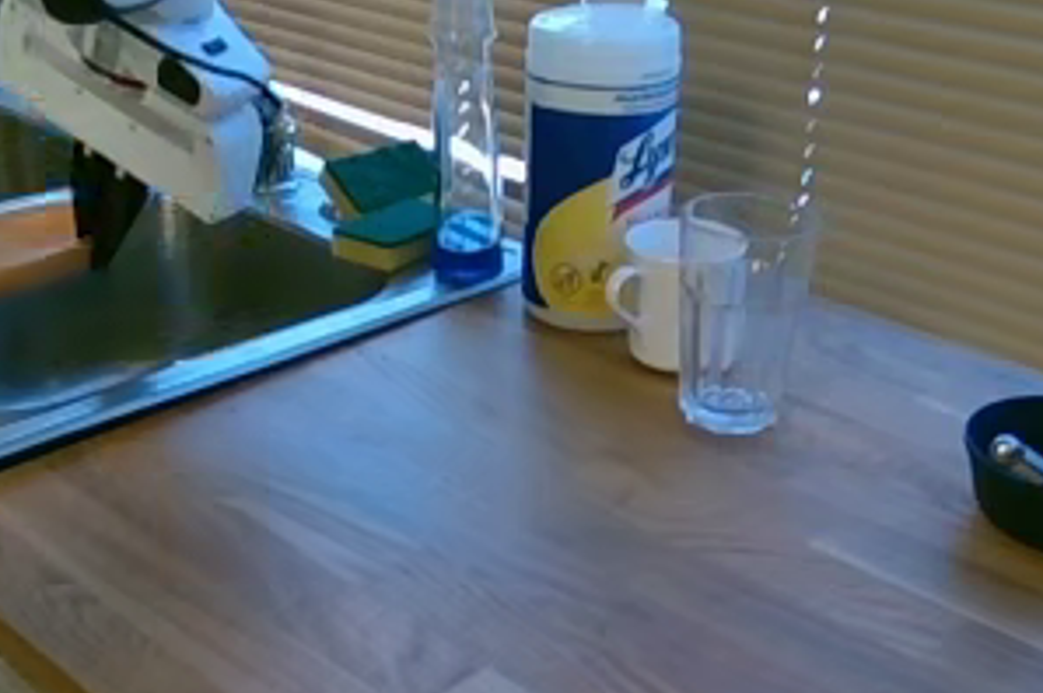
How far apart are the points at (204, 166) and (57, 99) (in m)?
0.119
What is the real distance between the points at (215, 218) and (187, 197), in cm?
2.3
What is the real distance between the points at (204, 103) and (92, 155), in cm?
13.3
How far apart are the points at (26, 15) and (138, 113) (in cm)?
9.5
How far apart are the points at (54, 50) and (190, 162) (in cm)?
11.8
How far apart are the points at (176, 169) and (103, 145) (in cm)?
6.0
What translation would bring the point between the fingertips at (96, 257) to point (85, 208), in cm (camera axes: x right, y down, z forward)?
0.3, -2.7, -3.4
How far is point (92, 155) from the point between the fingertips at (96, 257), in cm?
8.5
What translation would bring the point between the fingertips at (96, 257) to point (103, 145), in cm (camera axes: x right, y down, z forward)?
2.8, -5.8, -8.1
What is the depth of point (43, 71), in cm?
89.9
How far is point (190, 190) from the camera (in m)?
0.891
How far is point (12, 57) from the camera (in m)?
0.906
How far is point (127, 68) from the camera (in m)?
0.837
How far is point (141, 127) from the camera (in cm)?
88.4
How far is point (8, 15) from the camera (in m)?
0.889
